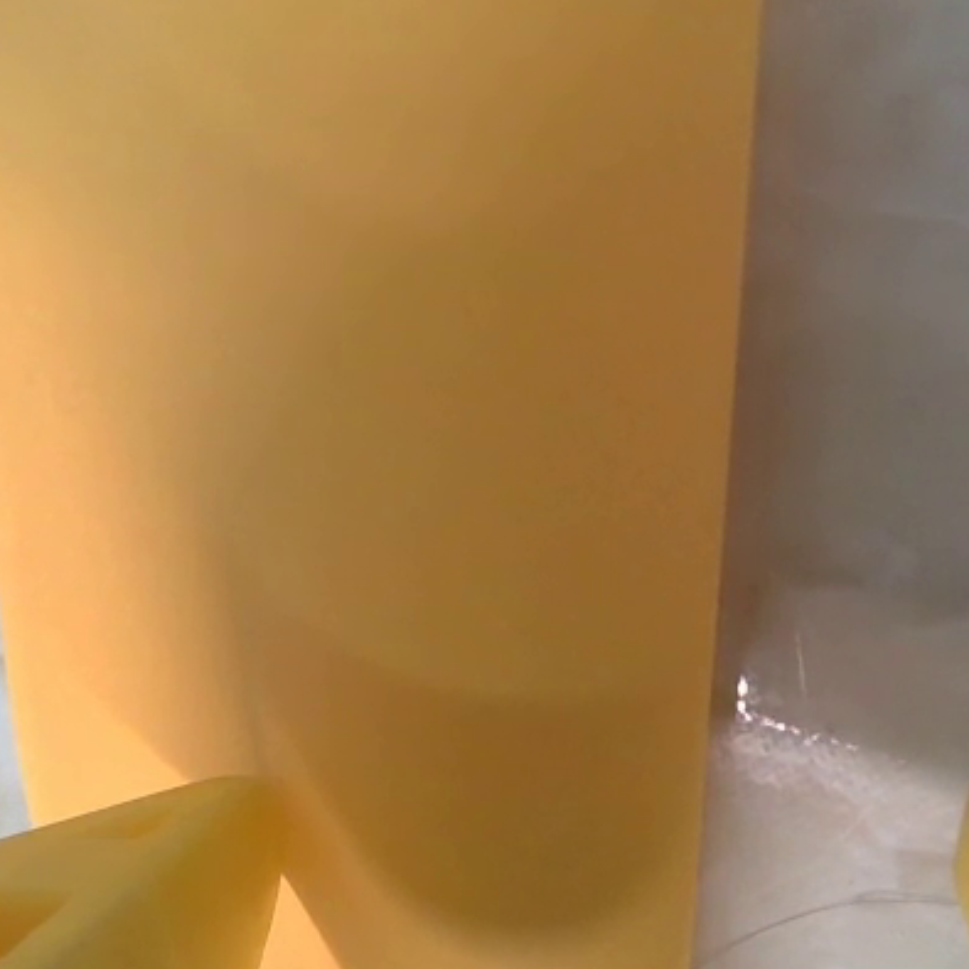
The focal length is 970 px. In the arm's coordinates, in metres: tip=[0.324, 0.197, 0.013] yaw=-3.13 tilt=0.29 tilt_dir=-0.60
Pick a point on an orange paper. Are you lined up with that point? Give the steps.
Orange paper: pixel (348, 350)
Where the gripper would land: (626, 817)
Gap right in the picture ~ -0.024 m
Gap up in the picture ~ 0.045 m
Picture right, in the arm's axes = (cos(yaw), sin(yaw)) = (cos(-3.13), sin(-3.13)) = (-1.000, -0.012)
Picture up, in the arm's axes = (-sin(yaw), cos(yaw)) = (0.012, -1.000)
Move = gap right * picture right + gap up * picture up = -0.024 * (-1.000, -0.012) + 0.045 * (0.012, -1.000) = (0.025, -0.045) m
Goal = tip + move = (0.324, 0.197) + (0.025, -0.045) = (0.349, 0.152) m
Length of the move = sqrt(0.025**2 + (-0.045)**2) = 0.051 m
Lined up (within 0.02 m)? 0.051 >= 0.02, so no
